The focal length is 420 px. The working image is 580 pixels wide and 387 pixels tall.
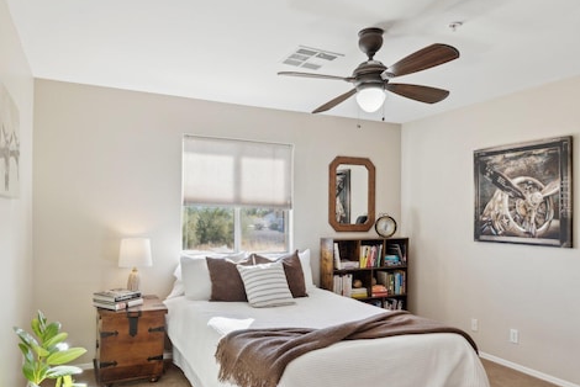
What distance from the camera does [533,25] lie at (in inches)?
105

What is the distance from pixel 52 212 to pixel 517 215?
13.6 ft

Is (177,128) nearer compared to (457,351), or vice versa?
(457,351)

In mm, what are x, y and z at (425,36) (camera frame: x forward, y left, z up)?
(2823, -869, 1016)

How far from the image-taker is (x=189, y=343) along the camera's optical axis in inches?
124

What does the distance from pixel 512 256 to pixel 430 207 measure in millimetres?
1113

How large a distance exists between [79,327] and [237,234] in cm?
170

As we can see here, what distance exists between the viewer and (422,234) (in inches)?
198

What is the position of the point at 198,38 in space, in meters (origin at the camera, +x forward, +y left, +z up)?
(2.77, 0.61, 1.01)

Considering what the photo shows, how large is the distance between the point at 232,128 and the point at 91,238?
68.3 inches

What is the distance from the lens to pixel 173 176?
4040 millimetres

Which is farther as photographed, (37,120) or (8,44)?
(37,120)

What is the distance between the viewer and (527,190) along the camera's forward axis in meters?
3.90

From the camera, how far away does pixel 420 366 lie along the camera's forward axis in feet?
8.21

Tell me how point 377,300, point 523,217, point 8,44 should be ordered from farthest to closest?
point 377,300 → point 523,217 → point 8,44

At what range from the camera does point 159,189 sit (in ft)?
13.0

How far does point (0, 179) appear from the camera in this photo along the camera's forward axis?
1.90m

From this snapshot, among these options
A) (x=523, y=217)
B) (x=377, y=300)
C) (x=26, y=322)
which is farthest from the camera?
(x=377, y=300)

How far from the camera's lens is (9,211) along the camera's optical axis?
7.55ft

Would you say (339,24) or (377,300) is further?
(377,300)

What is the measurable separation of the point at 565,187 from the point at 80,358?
4.40 metres

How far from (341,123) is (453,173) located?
53.1 inches

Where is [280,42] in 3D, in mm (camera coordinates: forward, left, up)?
(2844, 66, 1004)
